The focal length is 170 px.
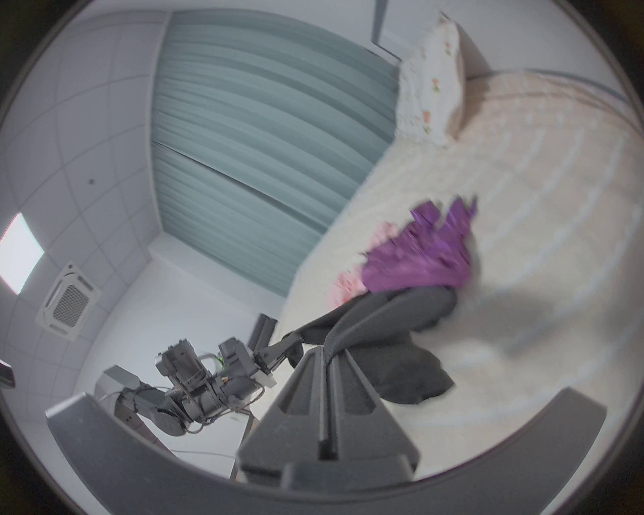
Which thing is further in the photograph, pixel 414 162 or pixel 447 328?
pixel 414 162

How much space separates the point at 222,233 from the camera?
7.529 ft

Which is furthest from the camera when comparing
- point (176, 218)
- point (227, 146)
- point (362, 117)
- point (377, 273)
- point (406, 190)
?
point (176, 218)

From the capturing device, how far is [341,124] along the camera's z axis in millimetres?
1156

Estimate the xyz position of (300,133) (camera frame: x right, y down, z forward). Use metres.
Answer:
(-0.175, -1.037, 1.259)

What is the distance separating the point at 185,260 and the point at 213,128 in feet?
7.424

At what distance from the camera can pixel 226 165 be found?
1.559m

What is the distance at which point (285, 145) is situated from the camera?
4.407 feet

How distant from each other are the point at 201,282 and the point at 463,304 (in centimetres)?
327.5

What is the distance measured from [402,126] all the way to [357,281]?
0.860 metres

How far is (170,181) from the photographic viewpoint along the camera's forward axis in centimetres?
178.8

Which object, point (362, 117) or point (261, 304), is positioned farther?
point (261, 304)

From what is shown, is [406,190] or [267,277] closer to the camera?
[406,190]

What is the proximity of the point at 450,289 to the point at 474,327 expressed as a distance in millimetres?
68

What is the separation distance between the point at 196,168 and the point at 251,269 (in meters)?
1.699

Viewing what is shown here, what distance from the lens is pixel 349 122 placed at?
114.0 centimetres

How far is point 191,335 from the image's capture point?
229.5 centimetres

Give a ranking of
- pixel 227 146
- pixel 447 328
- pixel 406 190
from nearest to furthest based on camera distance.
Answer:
pixel 447 328 → pixel 406 190 → pixel 227 146

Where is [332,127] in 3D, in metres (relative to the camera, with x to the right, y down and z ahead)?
(0.085, -1.040, 1.189)

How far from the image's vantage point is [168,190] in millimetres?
1901

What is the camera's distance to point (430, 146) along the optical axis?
1.594ft

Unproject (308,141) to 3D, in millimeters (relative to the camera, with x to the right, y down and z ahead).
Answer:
(-114, -982, 1298)

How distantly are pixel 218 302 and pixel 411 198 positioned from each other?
326.5 centimetres
